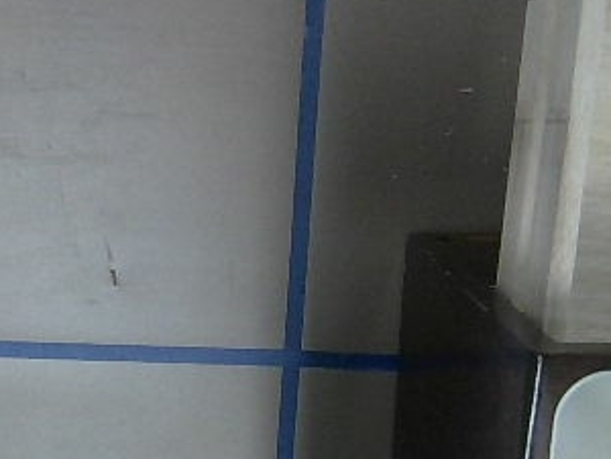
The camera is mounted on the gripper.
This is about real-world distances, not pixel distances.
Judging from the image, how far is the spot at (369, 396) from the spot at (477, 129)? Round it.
Roughly 0.16 metres.

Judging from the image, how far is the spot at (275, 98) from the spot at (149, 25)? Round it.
Roughly 0.08 metres.

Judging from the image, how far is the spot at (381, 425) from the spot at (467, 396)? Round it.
Roughly 0.16 metres.

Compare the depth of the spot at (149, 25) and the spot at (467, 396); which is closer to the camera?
The spot at (467, 396).

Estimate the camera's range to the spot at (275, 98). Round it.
Roughly 0.51 metres.

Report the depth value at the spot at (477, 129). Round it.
Roughly 0.52 metres.

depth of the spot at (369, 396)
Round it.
Roughly 0.54 metres.

